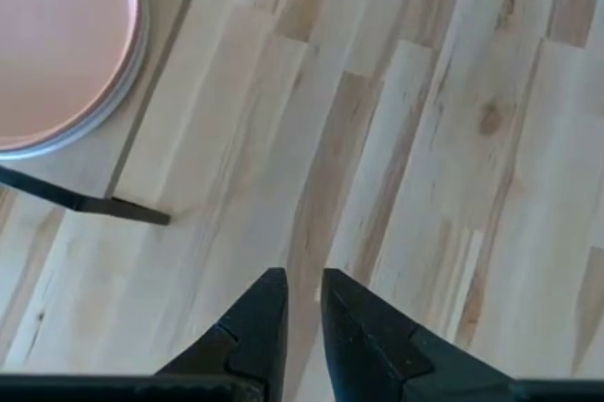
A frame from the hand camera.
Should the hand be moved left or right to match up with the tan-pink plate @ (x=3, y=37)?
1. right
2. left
2
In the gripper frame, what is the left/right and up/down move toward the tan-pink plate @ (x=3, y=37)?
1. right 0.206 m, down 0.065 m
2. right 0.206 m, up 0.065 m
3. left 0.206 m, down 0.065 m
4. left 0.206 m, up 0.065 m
4
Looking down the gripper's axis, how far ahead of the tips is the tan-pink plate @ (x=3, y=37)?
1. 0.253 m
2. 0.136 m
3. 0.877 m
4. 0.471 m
1
